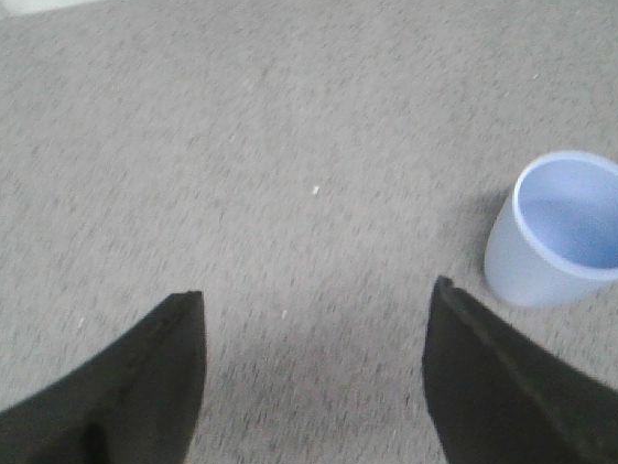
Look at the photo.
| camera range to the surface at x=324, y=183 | 426 millimeters |
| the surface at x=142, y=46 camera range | 485 millimeters |
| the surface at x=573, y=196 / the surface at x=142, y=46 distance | 378 millimeters |
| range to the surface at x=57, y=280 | 392 millimeters |
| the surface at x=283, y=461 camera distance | 343 millimeters |
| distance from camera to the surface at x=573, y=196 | 335 millimeters |
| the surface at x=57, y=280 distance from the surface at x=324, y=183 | 207 millimeters |
